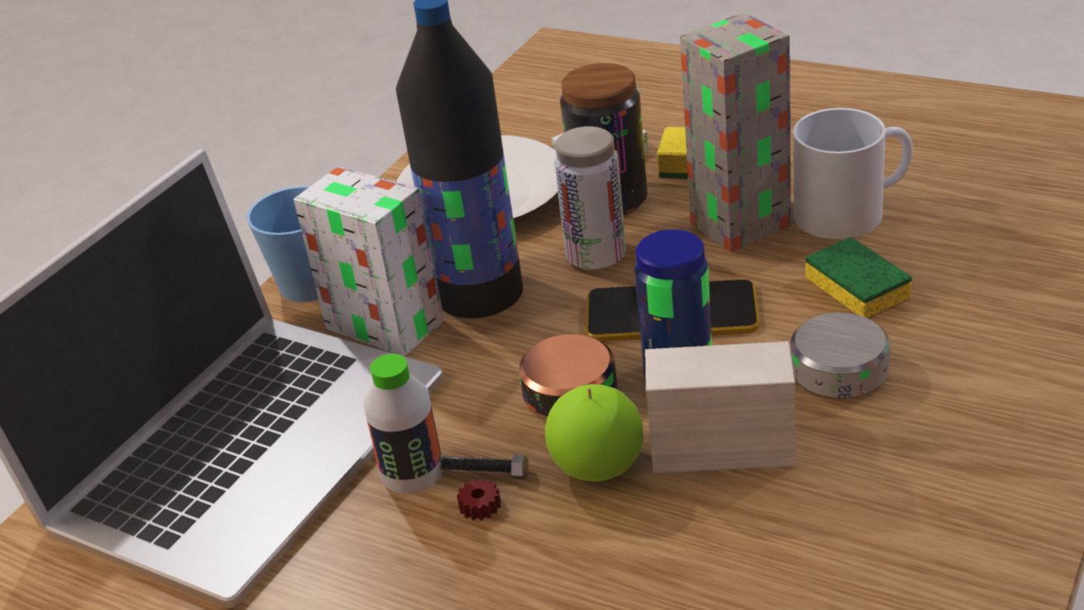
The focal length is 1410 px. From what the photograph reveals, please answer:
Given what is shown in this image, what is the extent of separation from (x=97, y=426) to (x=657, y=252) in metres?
0.503

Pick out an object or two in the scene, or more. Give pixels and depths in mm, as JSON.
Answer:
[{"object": "box", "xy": [738, 129], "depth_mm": 1336}, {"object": "gear", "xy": [478, 499], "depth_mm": 1145}]

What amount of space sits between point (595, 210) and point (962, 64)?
6.030 ft

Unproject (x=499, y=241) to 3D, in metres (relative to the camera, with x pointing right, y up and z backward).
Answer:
(-0.040, 0.060, -1.332)

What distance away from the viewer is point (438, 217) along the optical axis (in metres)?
1.307

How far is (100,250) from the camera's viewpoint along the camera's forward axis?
1200 millimetres

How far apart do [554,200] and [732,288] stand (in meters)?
0.264

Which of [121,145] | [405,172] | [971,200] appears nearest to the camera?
[971,200]

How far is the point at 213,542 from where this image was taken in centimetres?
114.2

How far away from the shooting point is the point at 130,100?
3252 millimetres

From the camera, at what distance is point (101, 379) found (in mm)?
1215

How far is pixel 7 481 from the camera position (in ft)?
7.252

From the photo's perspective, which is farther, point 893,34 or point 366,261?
point 893,34

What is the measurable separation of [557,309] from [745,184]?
21.9 centimetres

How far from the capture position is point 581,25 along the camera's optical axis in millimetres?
3310

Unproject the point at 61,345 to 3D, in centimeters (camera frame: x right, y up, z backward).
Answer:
(-40.0, -3.4, -117.6)

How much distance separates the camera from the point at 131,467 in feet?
4.024

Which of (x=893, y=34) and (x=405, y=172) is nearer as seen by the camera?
(x=405, y=172)
